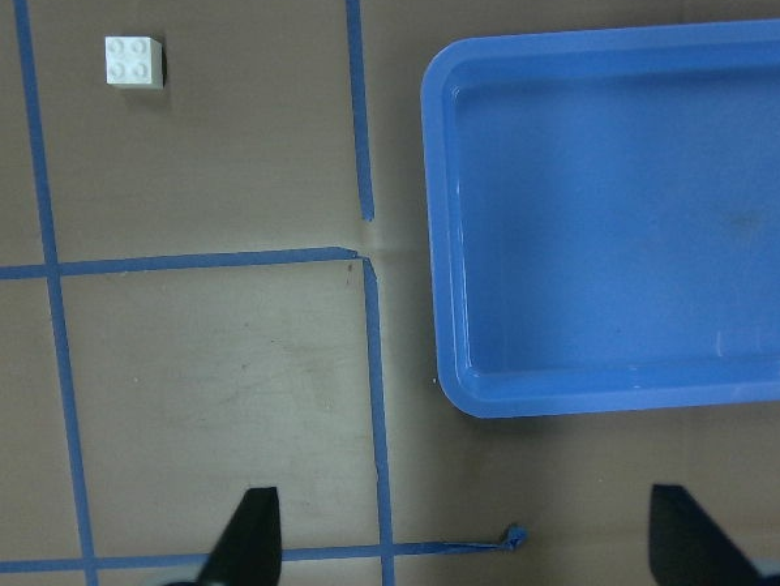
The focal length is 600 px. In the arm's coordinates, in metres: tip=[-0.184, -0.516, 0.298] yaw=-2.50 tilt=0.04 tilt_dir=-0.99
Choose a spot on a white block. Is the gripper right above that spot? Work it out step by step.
White block: at (132, 56)
Spot straight below the gripper: (440, 331)
Offset right in the image ≈ -0.208 m
Offset up in the image ≈ 0.193 m
Image right, in the arm's axes = (cos(yaw), sin(yaw)) = (cos(-2.50), sin(-2.50)) = (-0.801, -0.598)
Image up, in the arm's axes = (-sin(yaw), cos(yaw)) = (0.598, -0.801)
Move = offset right × image right + offset up × image up = -0.208 × (-0.801, -0.598) + 0.193 × (0.598, -0.801) = (0.282, -0.030) m
New position = tip + move = (-0.184, -0.516) + (0.282, -0.030) = (0.098, -0.546) m
Length of the move = √(0.282² + (-0.030)²) = 0.284 m
Lined up (within 0.02 m)? 0.284 ≥ 0.02, so no
